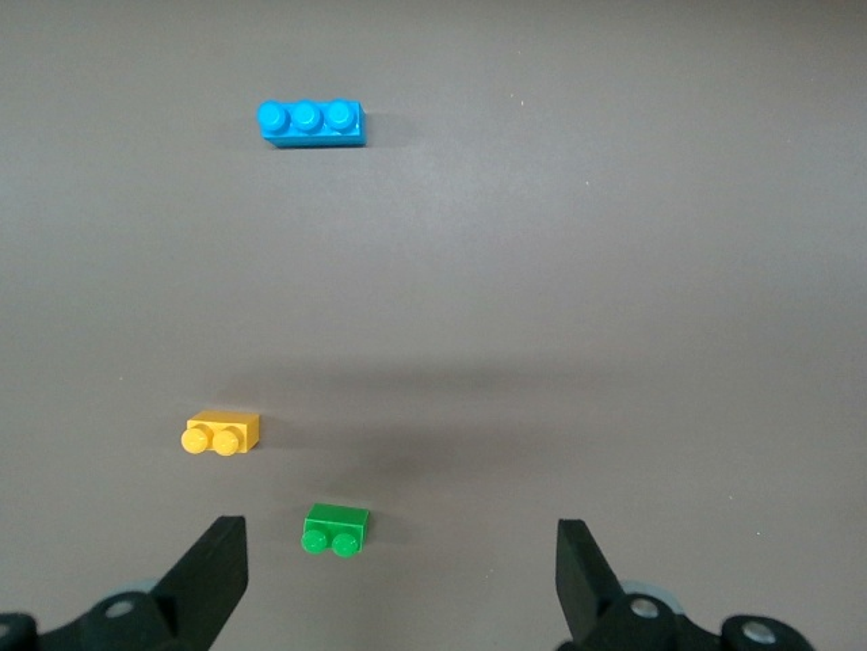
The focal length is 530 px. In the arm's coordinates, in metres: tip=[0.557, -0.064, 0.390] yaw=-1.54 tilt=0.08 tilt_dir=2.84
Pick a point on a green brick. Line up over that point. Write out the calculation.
Green brick: at (332, 528)
Where the gripper would land: (437, 329)
Error right in the picture ≈ -0.112 m
Error up in the picture ≈ -0.201 m
Picture right, in the arm's axes = (cos(yaw), sin(yaw)) = (cos(-1.54), sin(-1.54)) = (0.031, -1.000)
Picture up, in the arm's axes = (-sin(yaw), cos(yaw)) = (1.000, 0.031)
Move = error right × picture right + error up × picture up = -0.112 × (0.031, -1.000) + (-0.201) × (1.000, 0.031) = (-0.204, 0.106) m
New position = tip + move = (0.557, -0.064) + (-0.204, 0.106) = (0.353, 0.042) m
Distance to move = √((-0.204)² + 0.106²) = 0.230 m
Already lined up (within 0.02 m)? 0.230 ≥ 0.02, so no
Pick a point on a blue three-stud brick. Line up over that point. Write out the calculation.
Blue three-stud brick: at (305, 122)
Where the gripper would land: (437, 329)
Error right in the picture ≈ -0.117 m
Error up in the picture ≈ 0.204 m
Picture right, in the arm's axes = (cos(yaw), sin(yaw)) = (cos(-1.54), sin(-1.54)) = (0.031, -1.000)
Picture up, in the arm's axes = (-sin(yaw), cos(yaw)) = (1.000, 0.031)
Move = error right × picture right + error up × picture up = -0.117 × (0.031, -1.000) + 0.204 × (1.000, 0.031) = (0.200, 0.123) m
New position = tip + move = (0.557, -0.064) + (0.200, 0.123) = (0.757, 0.059) m
Distance to move = √(0.200² + 0.123²) = 0.235 m
Already lined up (within 0.02 m)? 0.235 ≥ 0.02, so no
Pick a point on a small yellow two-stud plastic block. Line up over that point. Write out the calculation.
Small yellow two-stud plastic block: at (226, 433)
Where the gripper would land: (437, 329)
Error right in the picture ≈ -0.213 m
Error up in the picture ≈ -0.093 m
Picture right, in the arm's axes = (cos(yaw), sin(yaw)) = (cos(-1.54), sin(-1.54)) = (0.031, -1.000)
Picture up, in the arm's axes = (-sin(yaw), cos(yaw)) = (1.000, 0.031)
Move = error right × picture right + error up × picture up = -0.213 × (0.031, -1.000) + (-0.093) × (1.000, 0.031) = (-0.100, 0.210) m
New position = tip + move = (0.557, -0.064) + (-0.100, 0.210) = (0.457, 0.146) m
Distance to move = √((-0.100)² + 0.210²) = 0.233 m
Already lined up (within 0.02 m)? 0.233 ≥ 0.02, so no
